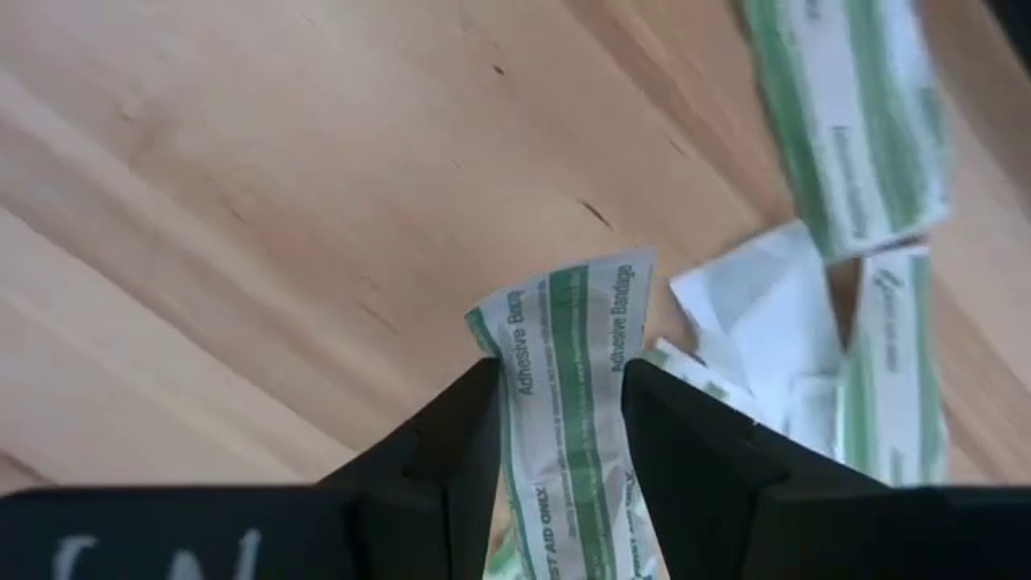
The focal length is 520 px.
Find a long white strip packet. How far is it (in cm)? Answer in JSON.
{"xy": [846, 71], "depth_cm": 11.2}
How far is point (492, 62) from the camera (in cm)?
10.5
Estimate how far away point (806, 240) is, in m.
0.121
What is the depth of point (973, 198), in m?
0.123
